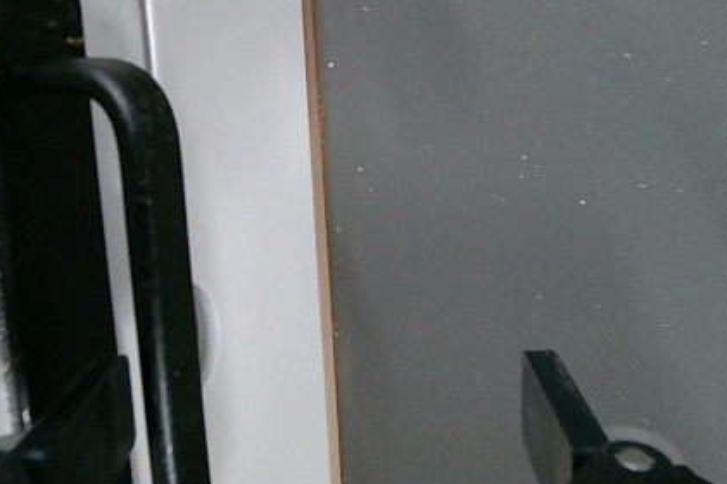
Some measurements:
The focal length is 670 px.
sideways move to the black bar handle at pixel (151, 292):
Left: 1.4 inches.
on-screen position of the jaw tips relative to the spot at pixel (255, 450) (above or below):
Above.
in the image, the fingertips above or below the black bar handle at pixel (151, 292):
Below.
